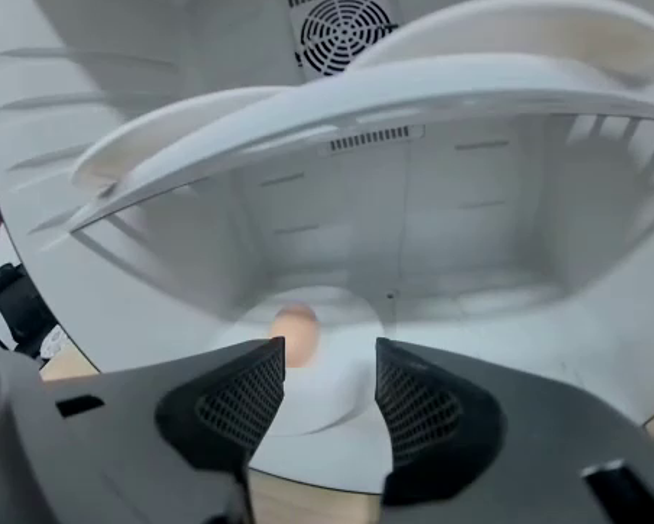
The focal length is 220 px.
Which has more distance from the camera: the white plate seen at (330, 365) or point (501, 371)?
white plate seen at (330, 365)

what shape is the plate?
it's round.

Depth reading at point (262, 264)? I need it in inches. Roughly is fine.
11

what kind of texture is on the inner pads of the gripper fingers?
they have a black crisscross grid texture.

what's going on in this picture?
a two-fingered gripper is reaching toward an egg-like object on a white plate, in front of what looks like the open inside of a white fridge.

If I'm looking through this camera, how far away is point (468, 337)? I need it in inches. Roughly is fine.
6

